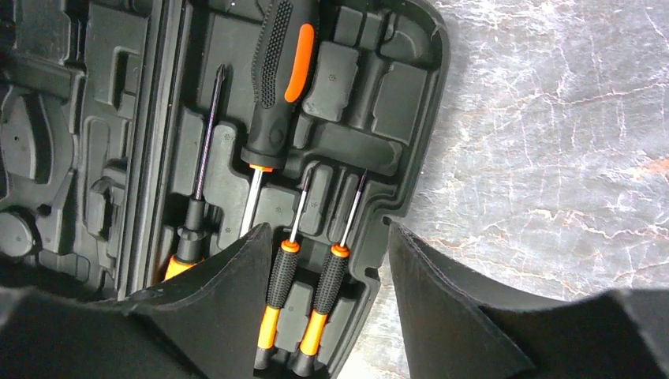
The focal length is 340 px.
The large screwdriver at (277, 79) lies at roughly 17.9 cm from the camera.
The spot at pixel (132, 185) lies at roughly 21.0 cm from the camera.
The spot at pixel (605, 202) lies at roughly 19.5 cm from the camera.
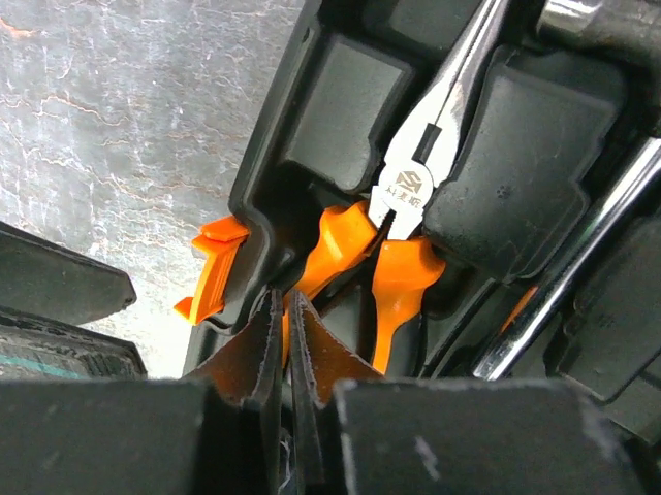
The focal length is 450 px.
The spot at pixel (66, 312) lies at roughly 14.2 cm from the camera.
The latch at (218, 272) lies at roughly 14.2 cm from the camera.
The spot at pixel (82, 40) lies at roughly 20.6 cm from the camera.
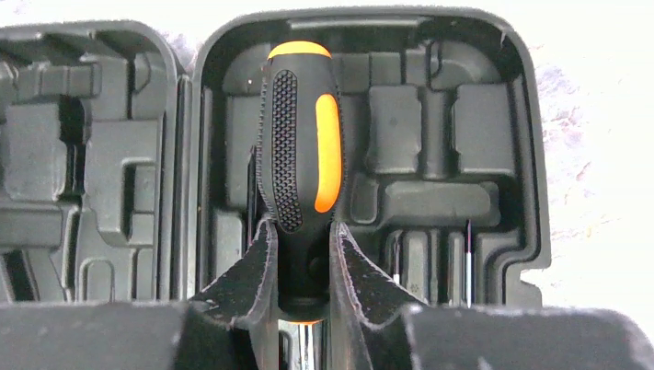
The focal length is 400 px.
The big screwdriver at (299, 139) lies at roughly 12.8 cm from the camera.
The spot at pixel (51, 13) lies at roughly 22.0 cm from the camera.
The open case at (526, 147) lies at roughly 16.1 cm from the camera.
